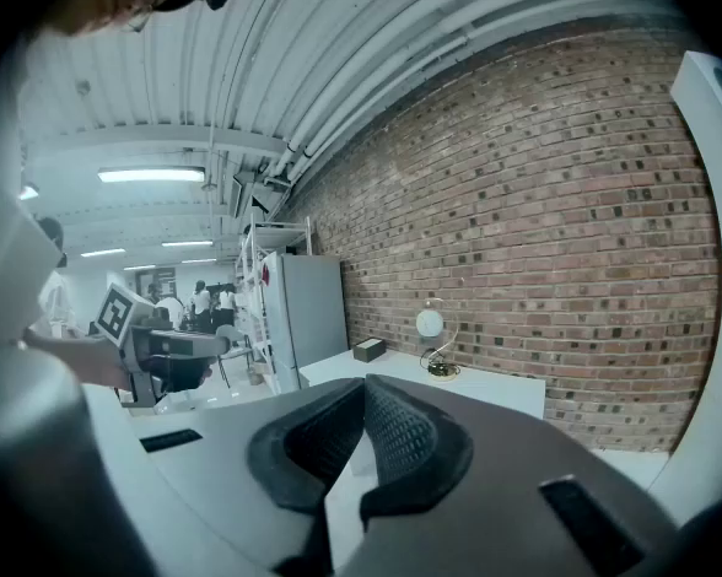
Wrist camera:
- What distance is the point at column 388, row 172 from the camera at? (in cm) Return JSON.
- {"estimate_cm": 113.2}
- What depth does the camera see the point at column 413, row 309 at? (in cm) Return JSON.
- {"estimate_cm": 111.6}
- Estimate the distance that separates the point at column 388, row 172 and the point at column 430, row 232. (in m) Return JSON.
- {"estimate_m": 0.543}
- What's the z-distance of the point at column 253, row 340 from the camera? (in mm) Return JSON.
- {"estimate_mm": 2138}
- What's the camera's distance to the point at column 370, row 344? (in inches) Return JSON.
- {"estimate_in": 46.6}
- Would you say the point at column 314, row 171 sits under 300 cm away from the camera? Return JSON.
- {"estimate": true}
